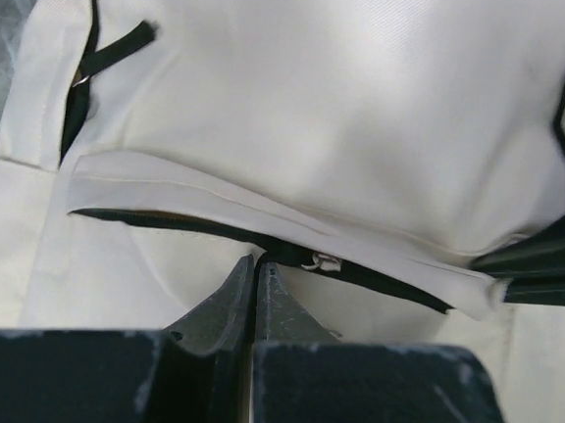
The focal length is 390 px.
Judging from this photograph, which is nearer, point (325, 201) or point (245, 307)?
point (245, 307)

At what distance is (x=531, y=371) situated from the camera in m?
0.200

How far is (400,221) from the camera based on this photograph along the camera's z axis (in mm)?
200

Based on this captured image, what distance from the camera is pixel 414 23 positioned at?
7.67 inches

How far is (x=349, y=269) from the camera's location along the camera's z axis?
190 millimetres

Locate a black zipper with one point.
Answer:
(380, 279)

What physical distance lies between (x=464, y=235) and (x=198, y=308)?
15.1cm

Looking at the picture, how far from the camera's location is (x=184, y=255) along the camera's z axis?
7.68 inches

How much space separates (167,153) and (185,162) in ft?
0.039

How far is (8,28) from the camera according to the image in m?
0.253

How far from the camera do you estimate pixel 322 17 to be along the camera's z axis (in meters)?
0.202

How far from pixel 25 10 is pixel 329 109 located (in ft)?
0.705

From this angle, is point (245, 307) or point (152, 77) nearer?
point (245, 307)

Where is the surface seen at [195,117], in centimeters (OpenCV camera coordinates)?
(-4.8, -5.2, 21.2)

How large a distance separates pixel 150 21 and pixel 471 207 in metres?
0.199

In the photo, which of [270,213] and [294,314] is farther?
[270,213]

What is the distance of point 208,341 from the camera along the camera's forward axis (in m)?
0.073

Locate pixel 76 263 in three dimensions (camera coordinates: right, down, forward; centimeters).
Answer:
(-11.0, 2.8, 20.1)
